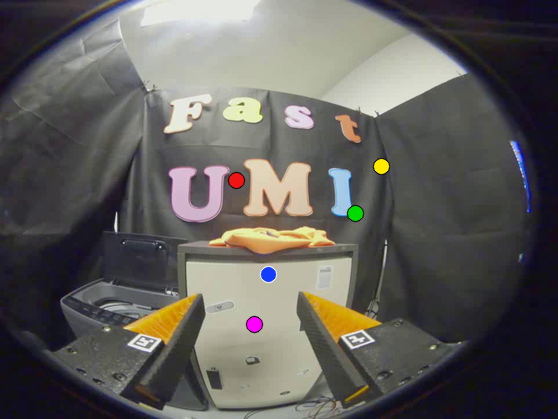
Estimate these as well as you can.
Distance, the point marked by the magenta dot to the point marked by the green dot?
~87.8 centimeters
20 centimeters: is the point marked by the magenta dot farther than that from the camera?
Yes
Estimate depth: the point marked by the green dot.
~102.1 centimeters
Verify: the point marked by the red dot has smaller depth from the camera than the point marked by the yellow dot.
Yes
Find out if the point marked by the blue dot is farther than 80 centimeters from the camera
No
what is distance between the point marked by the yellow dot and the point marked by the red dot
~92.7 centimeters
